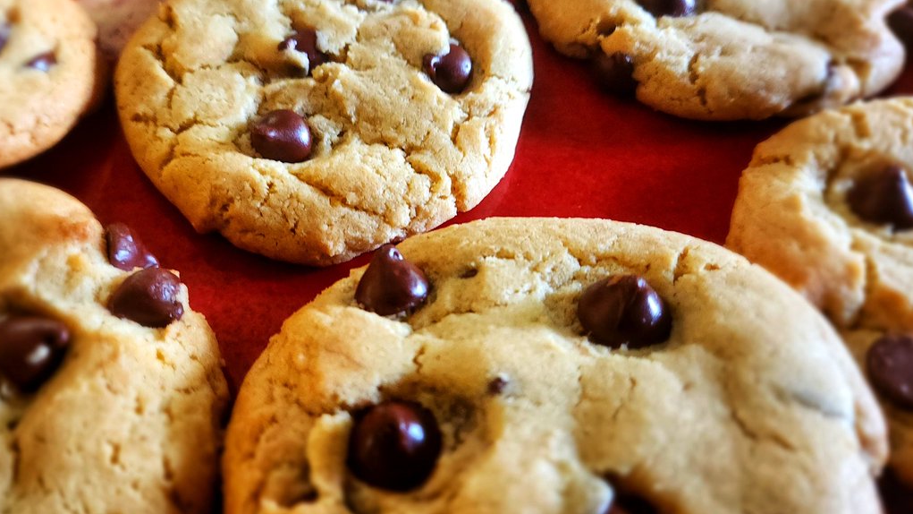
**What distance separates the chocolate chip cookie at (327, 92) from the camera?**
around 7.2 inches

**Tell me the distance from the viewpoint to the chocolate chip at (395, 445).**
around 5.5 inches

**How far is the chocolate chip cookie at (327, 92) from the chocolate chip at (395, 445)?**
around 2.5 inches

